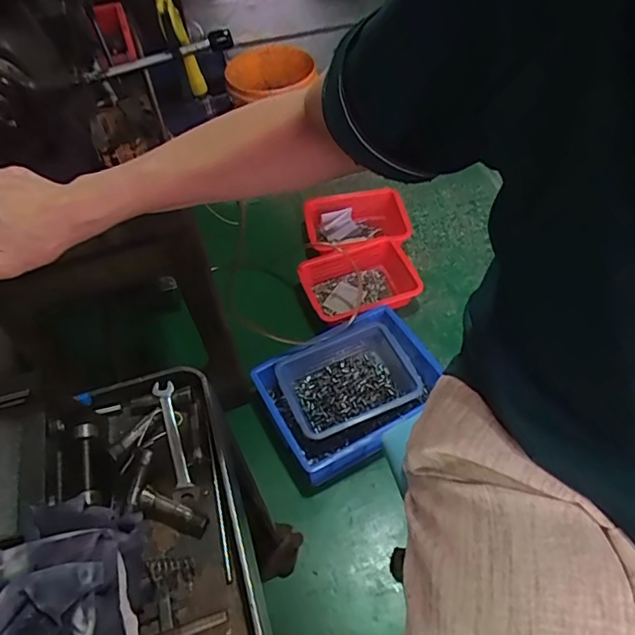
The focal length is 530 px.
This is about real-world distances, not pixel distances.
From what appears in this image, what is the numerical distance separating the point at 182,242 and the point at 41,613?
0.692 metres

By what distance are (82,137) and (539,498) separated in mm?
803

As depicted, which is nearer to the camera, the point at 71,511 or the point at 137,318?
the point at 71,511

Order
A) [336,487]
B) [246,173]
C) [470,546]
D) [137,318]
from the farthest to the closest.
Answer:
[137,318]
[336,487]
[246,173]
[470,546]

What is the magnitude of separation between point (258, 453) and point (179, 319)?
59.6cm

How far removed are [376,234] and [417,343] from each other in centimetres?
48.2

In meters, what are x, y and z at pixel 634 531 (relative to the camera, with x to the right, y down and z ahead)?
(0.185, 0.124, 0.307)

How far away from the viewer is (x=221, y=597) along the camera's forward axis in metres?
0.510

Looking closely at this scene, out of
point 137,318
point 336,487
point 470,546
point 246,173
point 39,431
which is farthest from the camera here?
point 137,318

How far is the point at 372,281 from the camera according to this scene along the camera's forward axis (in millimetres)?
1562

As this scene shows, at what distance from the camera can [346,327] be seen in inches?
53.48

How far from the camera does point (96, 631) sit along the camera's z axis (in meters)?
0.278

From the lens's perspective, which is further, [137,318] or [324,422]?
[137,318]

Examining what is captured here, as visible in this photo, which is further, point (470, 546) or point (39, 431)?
point (39, 431)

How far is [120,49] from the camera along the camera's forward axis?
1.159m

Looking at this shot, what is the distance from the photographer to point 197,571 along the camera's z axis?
520mm

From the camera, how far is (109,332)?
5.061 feet

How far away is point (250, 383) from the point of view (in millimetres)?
1377

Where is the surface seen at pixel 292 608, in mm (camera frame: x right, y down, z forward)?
(-50, 592, 1071)

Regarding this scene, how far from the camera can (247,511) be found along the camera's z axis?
111.6 centimetres

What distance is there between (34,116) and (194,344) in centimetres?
120.3

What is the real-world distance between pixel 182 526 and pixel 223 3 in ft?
7.886

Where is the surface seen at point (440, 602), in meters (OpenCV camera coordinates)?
(0.073, 0.170, 0.315)
